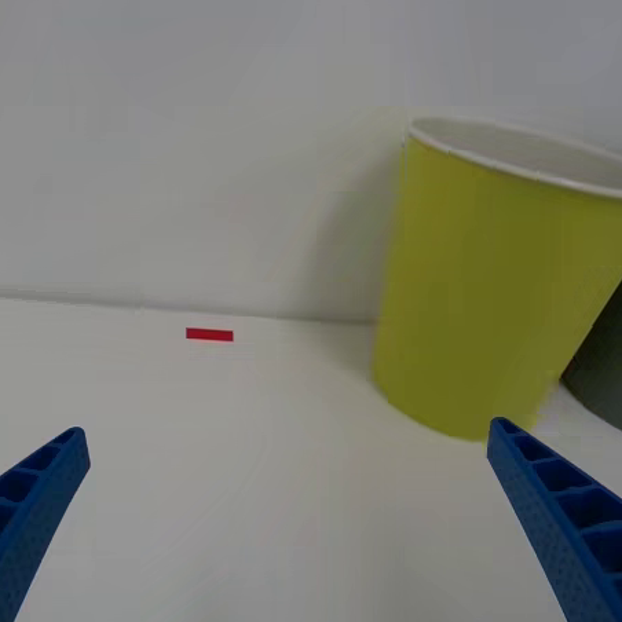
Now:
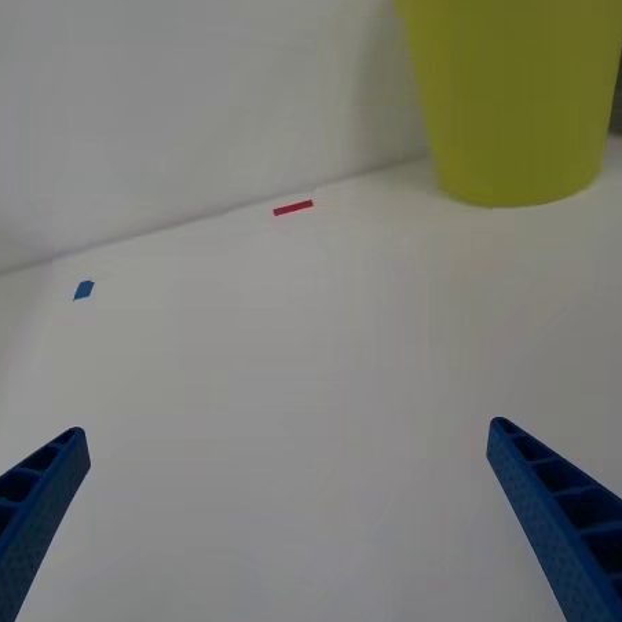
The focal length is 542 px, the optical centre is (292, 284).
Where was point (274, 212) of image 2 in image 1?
[187, 332]
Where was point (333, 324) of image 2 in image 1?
[220, 546]
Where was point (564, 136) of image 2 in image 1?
[520, 388]
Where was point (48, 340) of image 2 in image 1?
out of view
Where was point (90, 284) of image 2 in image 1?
out of view
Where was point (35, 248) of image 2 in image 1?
out of view
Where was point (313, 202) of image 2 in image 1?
[233, 336]
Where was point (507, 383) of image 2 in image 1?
out of view
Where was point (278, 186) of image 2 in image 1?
[199, 301]
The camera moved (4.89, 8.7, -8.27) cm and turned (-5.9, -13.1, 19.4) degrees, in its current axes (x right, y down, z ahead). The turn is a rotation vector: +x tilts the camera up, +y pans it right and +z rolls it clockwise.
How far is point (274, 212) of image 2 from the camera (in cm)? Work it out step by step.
In image 1: (187, 332)
Lens distortion: small
Corrected for the turn = (187, 332) rotated by (5.9, 13.1, -19.4) degrees = (322, 287)
Parallax in y = 287 − 212 = 75 px
Pixels from centre = 287 − 284 = 3 px
Depth = (focal length × move down − pixels from centre × move ahead) / parallax = (542 × 8.7 − 3 × (-8.27)) / 75 = (4715.4 − (-24.81)) / 75 = 4740.21 / 75 = 63.2 cm
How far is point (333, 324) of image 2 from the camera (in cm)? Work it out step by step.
In image 1: (220, 546)
Lens distortion: small
Corrected for the turn = (220, 546) rotated by (5.9, 13.1, -19.4) degrees = (422, 472)
Parallax in y = 472 − 324 = 148 px
Pixels from centre = 472 − 284 = 188 px
Depth = (focal length × move down − pixels from centre × move ahead) / parallax = (542 × 8.7 − 188 × (-8.27)) / 148 = (4715.4 − (-1554.76)) / 148 = 6270.16 / 148 = 42.4 cm
